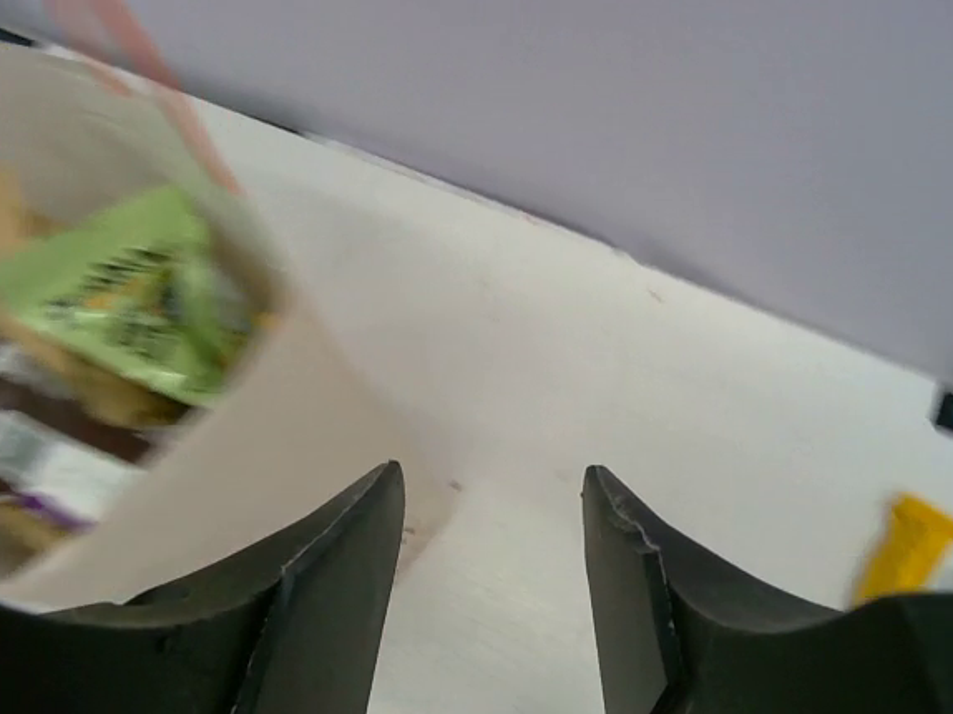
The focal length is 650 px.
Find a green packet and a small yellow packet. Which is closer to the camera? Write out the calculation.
Green packet: at (127, 289), depth ≈ 24.8 cm
Small yellow packet: at (927, 552), depth ≈ 39.3 cm
Depths: 24.8 < 39.3
Answer: green packet
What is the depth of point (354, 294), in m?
0.506
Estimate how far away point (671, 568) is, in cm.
8.7
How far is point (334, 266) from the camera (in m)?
0.517
